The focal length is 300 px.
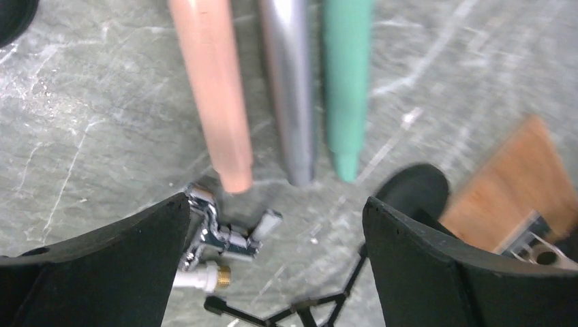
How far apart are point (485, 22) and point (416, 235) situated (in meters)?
0.278

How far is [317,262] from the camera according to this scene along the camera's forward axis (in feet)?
1.121

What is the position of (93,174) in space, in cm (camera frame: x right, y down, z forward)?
(-14.2, 0.7, 21.2)

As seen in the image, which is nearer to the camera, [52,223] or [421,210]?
[52,223]

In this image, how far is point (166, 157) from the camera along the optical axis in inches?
8.84

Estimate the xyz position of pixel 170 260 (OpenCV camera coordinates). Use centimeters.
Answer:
(-5.0, 4.0, 12.4)

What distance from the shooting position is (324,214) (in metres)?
0.310

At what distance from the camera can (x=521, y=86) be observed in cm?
32.8

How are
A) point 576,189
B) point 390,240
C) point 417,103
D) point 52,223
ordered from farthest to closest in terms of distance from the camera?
point 576,189 > point 417,103 > point 52,223 > point 390,240

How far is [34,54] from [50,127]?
4.5cm

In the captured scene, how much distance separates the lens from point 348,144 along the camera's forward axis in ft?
0.795

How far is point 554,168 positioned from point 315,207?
1.210 feet

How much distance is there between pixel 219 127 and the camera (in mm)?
200

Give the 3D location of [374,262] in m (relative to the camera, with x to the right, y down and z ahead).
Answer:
(0.038, 0.043, 0.129)

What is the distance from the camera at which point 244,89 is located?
222 millimetres

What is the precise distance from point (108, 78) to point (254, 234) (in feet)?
0.523

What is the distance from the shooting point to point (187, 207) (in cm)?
14.6

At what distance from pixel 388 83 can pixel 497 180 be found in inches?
9.00

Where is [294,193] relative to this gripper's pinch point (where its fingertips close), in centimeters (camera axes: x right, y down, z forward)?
(1.2, 1.0, 13.5)

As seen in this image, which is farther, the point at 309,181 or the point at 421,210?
the point at 421,210

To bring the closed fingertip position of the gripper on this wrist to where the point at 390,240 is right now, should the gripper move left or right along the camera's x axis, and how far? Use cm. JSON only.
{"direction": "right", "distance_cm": 4.4}

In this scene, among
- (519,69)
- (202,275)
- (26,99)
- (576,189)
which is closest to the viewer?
(26,99)

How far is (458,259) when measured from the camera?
0.071 meters

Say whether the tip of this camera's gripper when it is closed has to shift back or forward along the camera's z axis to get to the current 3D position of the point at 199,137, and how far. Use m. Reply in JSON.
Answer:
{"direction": "forward", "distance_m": 0.078}

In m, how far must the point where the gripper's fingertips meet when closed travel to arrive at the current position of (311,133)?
0.093

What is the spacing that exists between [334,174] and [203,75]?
0.160m

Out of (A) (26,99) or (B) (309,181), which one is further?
(B) (309,181)
